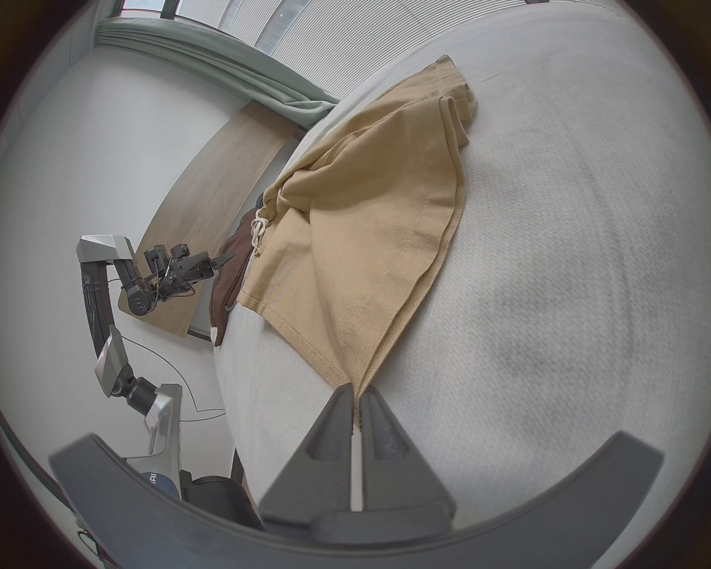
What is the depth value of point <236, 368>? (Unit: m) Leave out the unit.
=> 0.268
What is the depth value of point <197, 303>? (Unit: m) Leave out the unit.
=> 0.771
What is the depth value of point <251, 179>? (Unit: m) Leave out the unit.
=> 0.930
